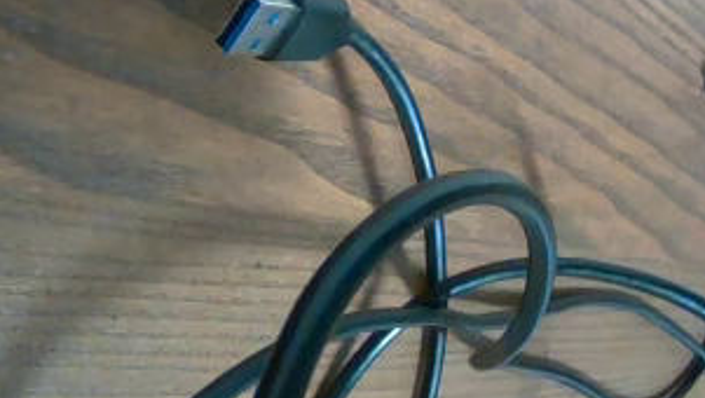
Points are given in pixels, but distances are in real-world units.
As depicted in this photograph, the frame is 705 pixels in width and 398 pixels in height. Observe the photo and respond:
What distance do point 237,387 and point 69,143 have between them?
5.9 cm

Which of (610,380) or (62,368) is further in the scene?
(610,380)

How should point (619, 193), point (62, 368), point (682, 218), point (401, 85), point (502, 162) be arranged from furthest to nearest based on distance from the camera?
point (682, 218) > point (619, 193) > point (502, 162) > point (401, 85) > point (62, 368)

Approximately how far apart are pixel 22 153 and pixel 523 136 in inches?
6.11

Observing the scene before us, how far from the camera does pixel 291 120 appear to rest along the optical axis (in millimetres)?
167

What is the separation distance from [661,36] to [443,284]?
0.507 ft

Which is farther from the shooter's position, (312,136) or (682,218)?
(682,218)

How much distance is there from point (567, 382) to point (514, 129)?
0.314 ft

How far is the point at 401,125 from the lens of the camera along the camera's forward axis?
0.190 m

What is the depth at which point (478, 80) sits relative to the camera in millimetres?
216

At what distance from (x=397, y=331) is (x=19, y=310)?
99mm

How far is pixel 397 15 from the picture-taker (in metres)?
0.189

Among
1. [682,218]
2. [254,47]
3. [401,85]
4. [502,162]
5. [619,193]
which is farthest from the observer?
[682,218]

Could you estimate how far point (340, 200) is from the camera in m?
0.180

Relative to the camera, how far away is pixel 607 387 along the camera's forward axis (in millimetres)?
296

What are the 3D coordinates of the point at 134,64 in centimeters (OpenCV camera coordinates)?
(-4.0, -2.4, 13.7)

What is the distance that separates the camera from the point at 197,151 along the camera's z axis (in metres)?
0.149

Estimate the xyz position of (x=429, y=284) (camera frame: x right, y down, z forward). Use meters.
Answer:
(0.020, 0.023, 0.204)

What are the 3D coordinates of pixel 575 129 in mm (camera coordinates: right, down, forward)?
(71, -22, 259)

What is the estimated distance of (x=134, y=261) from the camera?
0.140 meters

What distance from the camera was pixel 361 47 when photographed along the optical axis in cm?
17.7

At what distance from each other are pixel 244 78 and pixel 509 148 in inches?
3.99

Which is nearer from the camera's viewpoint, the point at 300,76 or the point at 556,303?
the point at 300,76
